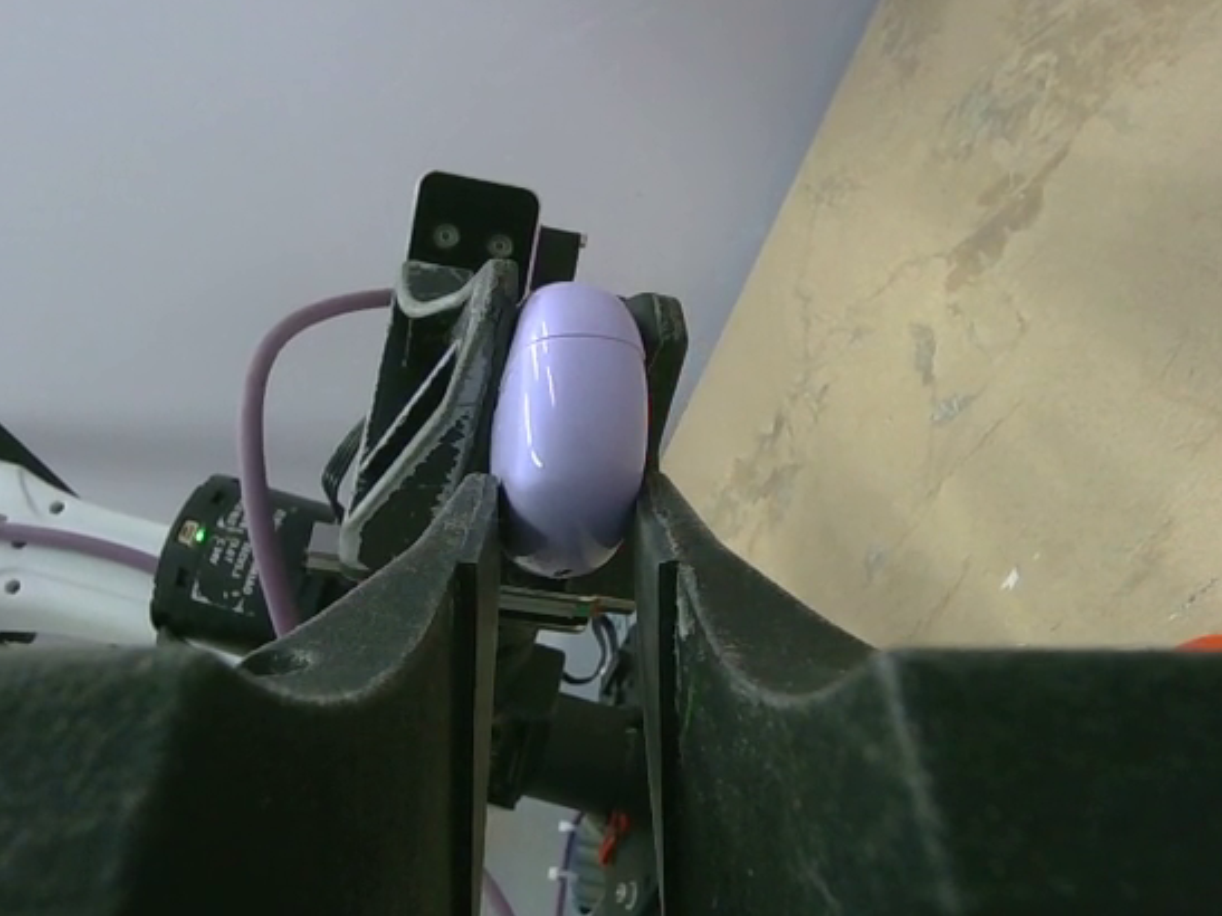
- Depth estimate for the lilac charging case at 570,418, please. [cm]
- 12.8 centimeters
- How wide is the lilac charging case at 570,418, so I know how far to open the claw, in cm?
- 2.4 centimeters
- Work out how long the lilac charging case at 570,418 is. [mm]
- 47 millimeters
